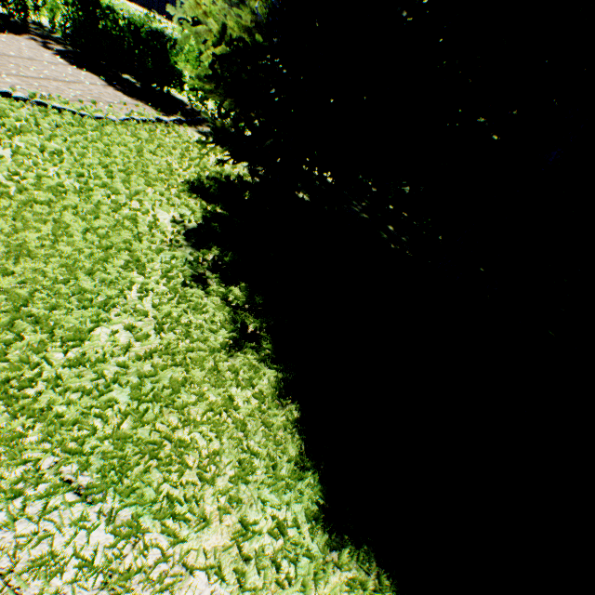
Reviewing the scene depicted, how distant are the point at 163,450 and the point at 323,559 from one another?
4.61 ft

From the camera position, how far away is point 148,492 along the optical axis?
208 centimetres

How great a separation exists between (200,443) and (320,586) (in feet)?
4.21

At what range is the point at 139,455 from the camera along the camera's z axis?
7.09ft

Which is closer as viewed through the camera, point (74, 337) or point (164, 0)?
point (74, 337)

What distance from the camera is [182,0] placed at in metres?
4.58

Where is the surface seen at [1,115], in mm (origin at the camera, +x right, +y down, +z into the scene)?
(-5074, -3114, 5098)

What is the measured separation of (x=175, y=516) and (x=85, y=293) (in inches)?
88.4

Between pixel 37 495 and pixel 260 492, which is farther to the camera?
pixel 260 492

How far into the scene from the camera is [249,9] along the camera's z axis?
5812 mm

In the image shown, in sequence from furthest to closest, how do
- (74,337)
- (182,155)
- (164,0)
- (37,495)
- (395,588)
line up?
(164,0) > (182,155) > (74,337) > (395,588) > (37,495)

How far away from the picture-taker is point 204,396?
2684 millimetres

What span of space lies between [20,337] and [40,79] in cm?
809

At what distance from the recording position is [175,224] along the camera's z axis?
458 cm

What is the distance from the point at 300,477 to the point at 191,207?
4336mm

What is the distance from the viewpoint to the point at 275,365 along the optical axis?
3184mm

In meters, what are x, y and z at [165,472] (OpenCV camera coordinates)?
(-0.95, 1.26, 2.13)

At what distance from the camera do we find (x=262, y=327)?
358cm

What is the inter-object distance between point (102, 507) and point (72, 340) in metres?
1.43

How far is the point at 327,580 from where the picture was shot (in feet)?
6.69

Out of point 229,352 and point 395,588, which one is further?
point 229,352

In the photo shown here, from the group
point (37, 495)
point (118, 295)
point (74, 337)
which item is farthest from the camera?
point (118, 295)

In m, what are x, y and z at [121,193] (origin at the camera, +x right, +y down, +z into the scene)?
(-2.74, -1.61, 4.62)
